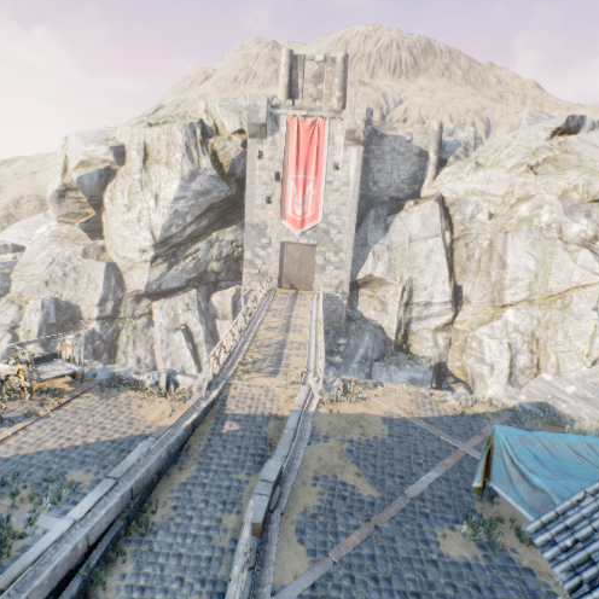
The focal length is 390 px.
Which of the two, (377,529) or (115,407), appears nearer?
(377,529)

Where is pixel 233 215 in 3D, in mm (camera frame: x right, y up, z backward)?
(-5700, 7343, -33824)

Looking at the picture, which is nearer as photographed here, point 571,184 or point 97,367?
point 97,367

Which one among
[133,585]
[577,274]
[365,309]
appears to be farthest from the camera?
[365,309]

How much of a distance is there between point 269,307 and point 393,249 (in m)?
12.2

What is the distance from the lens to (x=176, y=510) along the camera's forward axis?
401 inches

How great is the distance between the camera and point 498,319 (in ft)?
82.8

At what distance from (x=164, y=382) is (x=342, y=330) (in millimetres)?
20081

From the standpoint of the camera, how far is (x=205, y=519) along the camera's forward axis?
9.99 m

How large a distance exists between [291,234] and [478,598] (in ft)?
89.3

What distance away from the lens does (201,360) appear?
104 feet

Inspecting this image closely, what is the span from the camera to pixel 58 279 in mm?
33450

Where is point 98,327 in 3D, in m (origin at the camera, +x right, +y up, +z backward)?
(-16.24, -2.27, -31.60)

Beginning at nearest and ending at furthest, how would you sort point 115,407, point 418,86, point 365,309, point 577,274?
point 115,407 < point 577,274 < point 365,309 < point 418,86

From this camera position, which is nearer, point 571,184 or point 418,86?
point 571,184

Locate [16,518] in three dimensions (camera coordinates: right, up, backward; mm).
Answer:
(-6121, -4739, -8479)

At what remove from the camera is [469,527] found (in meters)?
8.99

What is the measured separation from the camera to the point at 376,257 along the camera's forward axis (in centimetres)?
3217

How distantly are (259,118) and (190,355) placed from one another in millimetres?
19239

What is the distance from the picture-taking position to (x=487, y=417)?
14.1m

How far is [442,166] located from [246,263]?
18.7m

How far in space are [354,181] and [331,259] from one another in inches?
252

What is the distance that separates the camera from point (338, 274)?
32414 millimetres
